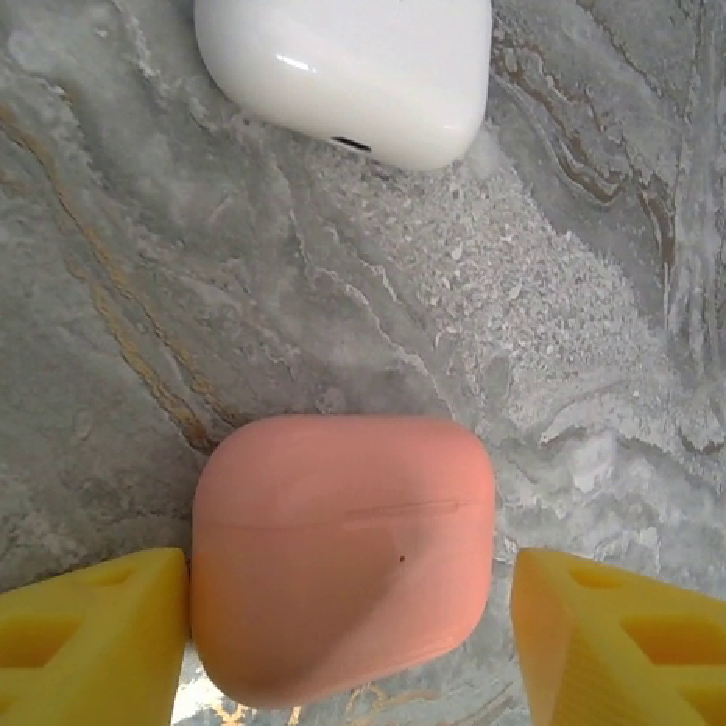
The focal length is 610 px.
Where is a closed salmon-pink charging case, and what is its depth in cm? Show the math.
Pixel: (343, 558)
Opposite edges: (343, 416), (343, 689)
Span in pixels = 689 - 416 = 273 px
Physical span ≈ 4.2 cm
Depth = focal length · physical span / span in pixels = 610 · 4.2 / 273 = 9.4 cm
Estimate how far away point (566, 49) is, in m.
0.169
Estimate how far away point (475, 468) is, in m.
0.110
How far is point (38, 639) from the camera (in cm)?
6.7
